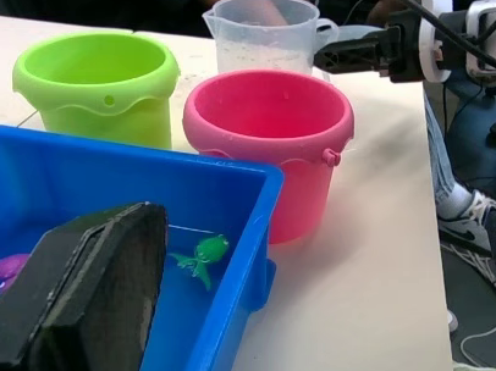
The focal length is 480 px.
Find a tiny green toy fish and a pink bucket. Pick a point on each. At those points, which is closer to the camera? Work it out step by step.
Tiny green toy fish: at (211, 248), depth ≈ 30.1 cm
Pink bucket: at (288, 120), depth ≈ 36.8 cm
Depths: 30.1 < 36.8
Answer: tiny green toy fish
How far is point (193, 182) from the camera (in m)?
0.29
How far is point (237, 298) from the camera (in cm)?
21.0
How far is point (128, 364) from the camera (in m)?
0.07
